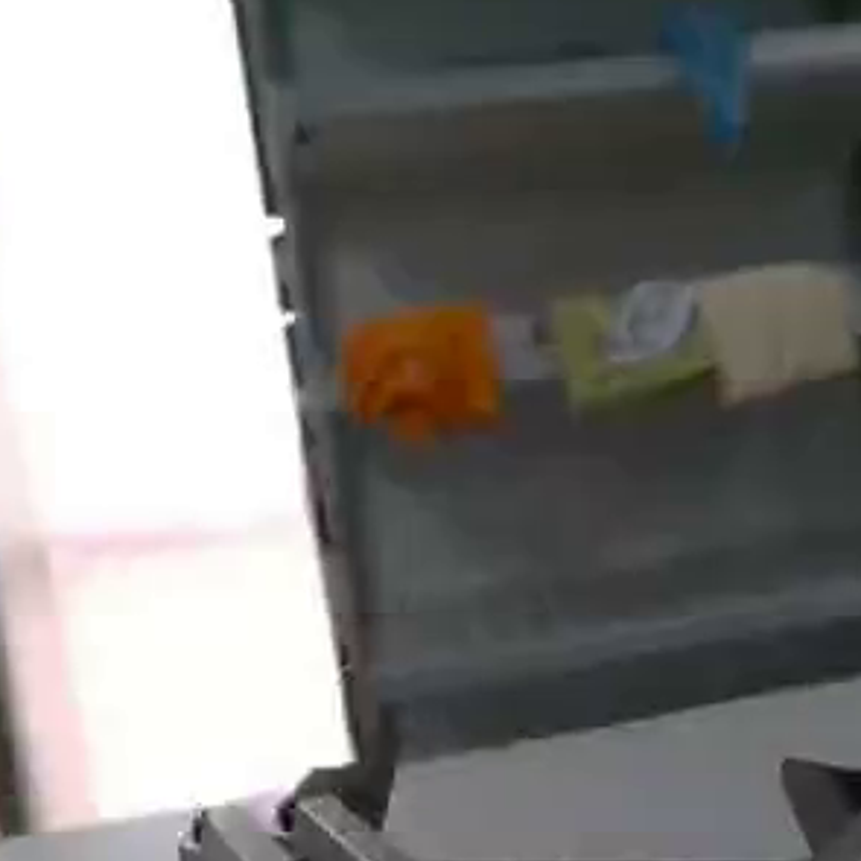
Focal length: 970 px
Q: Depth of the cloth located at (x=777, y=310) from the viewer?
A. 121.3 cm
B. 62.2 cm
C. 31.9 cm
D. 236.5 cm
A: A.
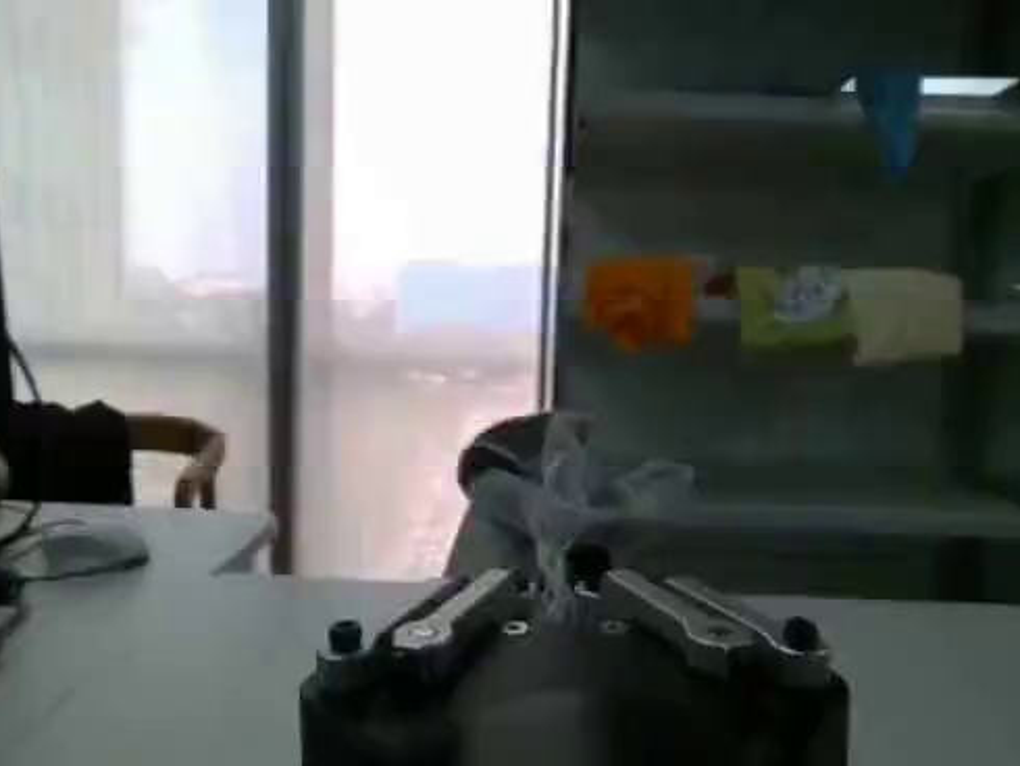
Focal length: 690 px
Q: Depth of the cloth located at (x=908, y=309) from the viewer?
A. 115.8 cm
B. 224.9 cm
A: A.
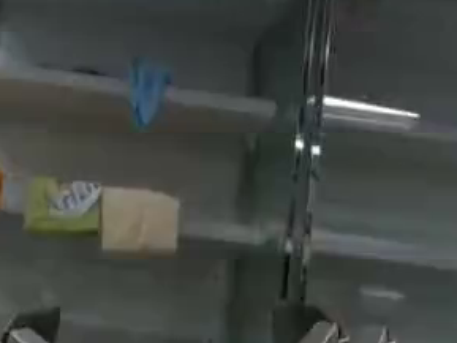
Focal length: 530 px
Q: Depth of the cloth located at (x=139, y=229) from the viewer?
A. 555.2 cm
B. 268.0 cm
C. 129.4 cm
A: C.
